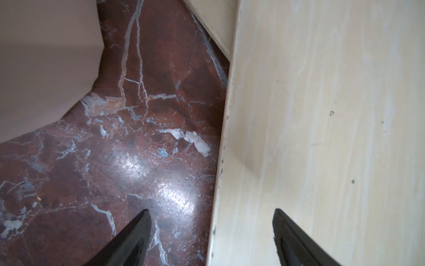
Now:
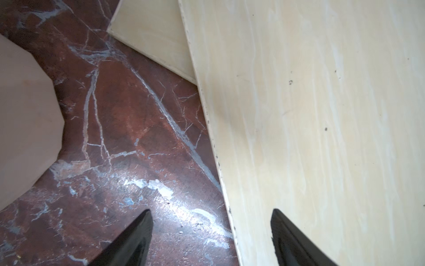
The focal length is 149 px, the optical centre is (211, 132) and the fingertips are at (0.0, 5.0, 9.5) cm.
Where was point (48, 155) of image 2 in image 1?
[83, 82]
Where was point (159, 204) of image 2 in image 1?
[194, 161]
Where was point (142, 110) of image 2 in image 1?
[187, 47]
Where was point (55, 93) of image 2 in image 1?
[98, 12]
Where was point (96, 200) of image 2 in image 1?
[128, 146]
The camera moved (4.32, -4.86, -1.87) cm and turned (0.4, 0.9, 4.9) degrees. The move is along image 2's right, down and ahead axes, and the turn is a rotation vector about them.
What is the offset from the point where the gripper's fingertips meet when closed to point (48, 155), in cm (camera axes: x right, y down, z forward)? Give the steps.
In image 1: (83, 82)
Lens distortion: small
Without the rotation = (83, 82) rotated by (-0.4, -0.9, -4.9) degrees = (75, 94)
Disparity in y = 94 - 155 = -61 px
Pixels from centre = 94 - 132 = -38 px
Depth = (focal length × move down - pixels from centre × move ahead) / disparity = (149 × (-4.86) - (-38) × (-1.87)) / (-61) = (-724.14 - 71.06) / (-61) = -795.2 / (-61) = 13.0 cm
Right of the camera = (x - centre x) × depth / focal length = (48 - 211) × 13.0 / 149 = -14.2 cm
Down from the camera = (y - centre y) × depth / focal length = (155 - 132) × 13.0 / 149 = 2.0 cm
Offset = (right, down, depth) - fingertips = (-14.2, 2.0, 13.0) - (0.0, 5.0, 9.5) = (-14.2, -3.0, 3.5) cm
Would the fingertips close on that exact spot? no
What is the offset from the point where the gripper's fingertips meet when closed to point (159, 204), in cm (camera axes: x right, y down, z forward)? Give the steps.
In image 1: (194, 161)
Lens distortion: small
Without the rotation = (194, 161) rotated by (-0.4, -0.9, -4.9) degrees = (194, 164)
Disparity in y = 164 - 204 = -40 px
Pixels from centre = 164 - 132 = 32 px
Depth = (focal length × move down - pixels from centre × move ahead) / disparity = (149 × (-4.86) - 32 × (-1.87)) / (-40) = (-724.14 - (-59.84)) / (-40) = -664.3 / (-40) = 16.6 cm
Right of the camera ≈ -5.8 cm
Down from the camera ≈ 7.5 cm
Offset = (right, down, depth) - fingertips = (-5.8, 7.5, 16.6) - (0.0, 5.0, 9.5) = (-5.8, 2.5, 7.1) cm
Would the fingertips close on that exact spot? no
